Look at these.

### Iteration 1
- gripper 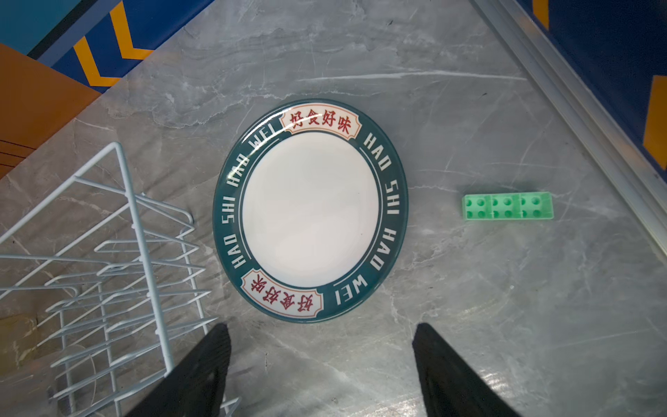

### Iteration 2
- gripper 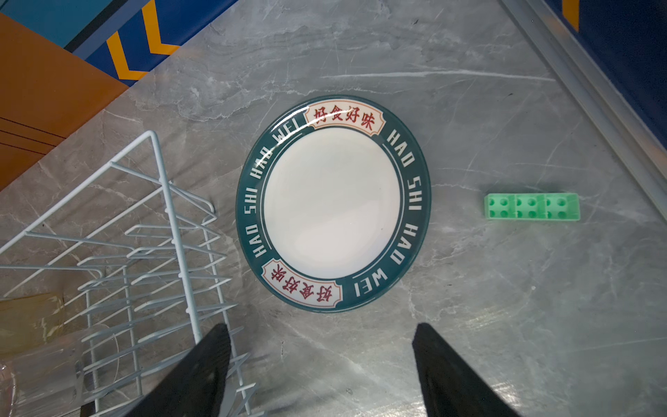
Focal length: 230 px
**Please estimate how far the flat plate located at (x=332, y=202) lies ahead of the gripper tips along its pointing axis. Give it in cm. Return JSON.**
{"result_cm": 15.8}

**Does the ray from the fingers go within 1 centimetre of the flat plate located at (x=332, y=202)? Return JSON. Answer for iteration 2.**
{"result": false}

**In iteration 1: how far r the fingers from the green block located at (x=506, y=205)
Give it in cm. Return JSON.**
{"result_cm": 18.4}

